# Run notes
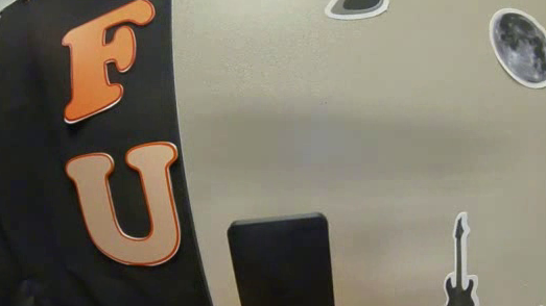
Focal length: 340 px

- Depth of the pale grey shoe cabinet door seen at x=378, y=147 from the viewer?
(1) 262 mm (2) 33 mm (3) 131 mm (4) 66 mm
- 3
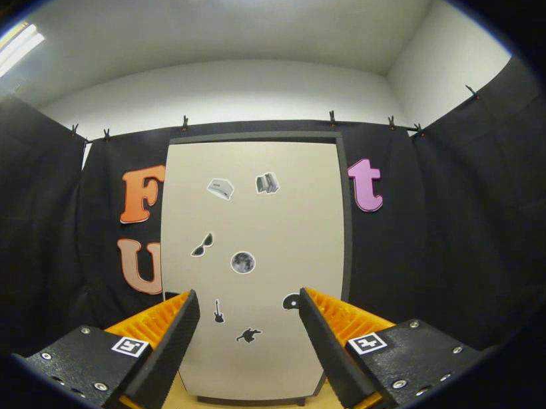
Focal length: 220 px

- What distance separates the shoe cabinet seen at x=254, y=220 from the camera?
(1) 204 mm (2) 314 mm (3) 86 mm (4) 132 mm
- 2
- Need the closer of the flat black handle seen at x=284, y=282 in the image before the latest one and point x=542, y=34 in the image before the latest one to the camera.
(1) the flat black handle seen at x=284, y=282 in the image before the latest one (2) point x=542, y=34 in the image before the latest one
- 1
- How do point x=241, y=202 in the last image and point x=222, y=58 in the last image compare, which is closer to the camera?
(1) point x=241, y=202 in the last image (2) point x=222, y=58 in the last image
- 1
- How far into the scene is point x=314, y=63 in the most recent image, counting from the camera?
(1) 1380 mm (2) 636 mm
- 1
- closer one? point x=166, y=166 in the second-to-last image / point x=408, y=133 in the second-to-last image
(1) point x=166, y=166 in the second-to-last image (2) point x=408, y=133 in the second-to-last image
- 2
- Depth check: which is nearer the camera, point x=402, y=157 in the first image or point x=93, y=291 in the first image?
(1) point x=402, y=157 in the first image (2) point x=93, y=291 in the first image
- 1
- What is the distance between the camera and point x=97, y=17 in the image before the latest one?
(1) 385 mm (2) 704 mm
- 2
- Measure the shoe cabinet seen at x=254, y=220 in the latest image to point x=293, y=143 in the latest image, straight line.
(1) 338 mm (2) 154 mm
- 2
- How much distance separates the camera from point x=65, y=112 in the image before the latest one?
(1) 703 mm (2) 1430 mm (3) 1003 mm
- 1
